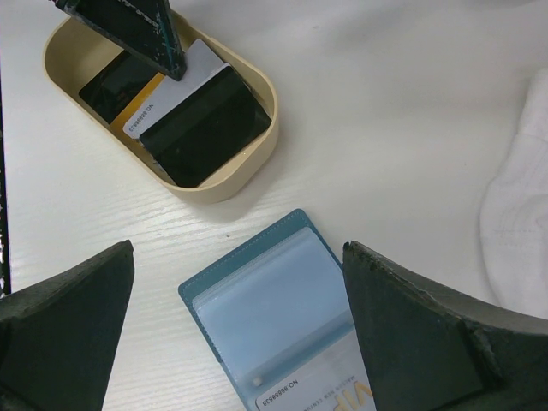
[request] Based on the photo, which is closer to the gripper's fingertips: the tan tray located at (80, 51) or the pale VIP card located at (205, 64)?
[reply] the pale VIP card
[request] In image coordinates, must the glossy black card located at (218, 120) move up or down to reach the card holder located at (265, 300)?
[reply] down
[request] If I jog the gripper right, will it be heading away from the glossy black card located at (218, 120)? Return a boolean.
[reply] true
[request] Getting the tan tray located at (80, 51) to the card holder located at (265, 300) means moving it which way on screen, right or left?
[reply] right
[request] Is 2 inches forward too far, in the sense that the gripper's fingertips would go past the card holder located at (265, 300)? Return a boolean.
[reply] true
